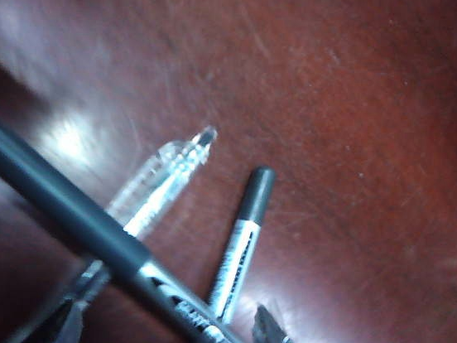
If the image were flipped left-to-right, on which side of the thin pen @ 240,248 would the marker @ 88,231 be, right or left? Right.
In the camera image, which way does the gripper travel when it goes straight from the thin pen @ 240,248 over to the marker @ 88,231: right or left? Left.
